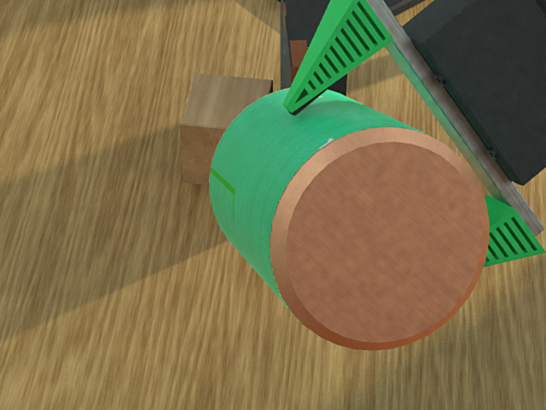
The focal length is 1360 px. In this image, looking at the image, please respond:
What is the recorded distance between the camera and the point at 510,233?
49.8 centimetres

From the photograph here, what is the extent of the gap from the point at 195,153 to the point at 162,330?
100mm

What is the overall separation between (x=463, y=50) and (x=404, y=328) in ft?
0.326

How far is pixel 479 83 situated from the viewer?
47.1 centimetres

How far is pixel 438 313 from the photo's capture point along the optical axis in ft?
1.454

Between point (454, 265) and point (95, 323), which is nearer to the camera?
point (454, 265)

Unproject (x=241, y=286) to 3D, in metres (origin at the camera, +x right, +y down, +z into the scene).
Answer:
(-0.015, 0.039, 0.644)

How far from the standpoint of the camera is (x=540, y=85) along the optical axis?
0.477m

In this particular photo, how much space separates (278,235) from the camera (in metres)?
0.427

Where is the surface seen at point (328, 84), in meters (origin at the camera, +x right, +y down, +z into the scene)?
(0.019, -0.042, 0.468)

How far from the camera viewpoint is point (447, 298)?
17.44 inches

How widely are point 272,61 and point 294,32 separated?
0.377 feet

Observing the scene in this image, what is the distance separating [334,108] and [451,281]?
75mm

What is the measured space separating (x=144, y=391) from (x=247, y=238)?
161 mm

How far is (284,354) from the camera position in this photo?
0.614 meters

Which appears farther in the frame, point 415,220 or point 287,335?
point 287,335

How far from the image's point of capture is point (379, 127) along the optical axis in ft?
1.410

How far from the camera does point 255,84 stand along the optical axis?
0.687 m

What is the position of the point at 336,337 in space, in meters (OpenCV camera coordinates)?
(0.021, 0.043, 0.438)

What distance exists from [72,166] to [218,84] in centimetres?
8.8
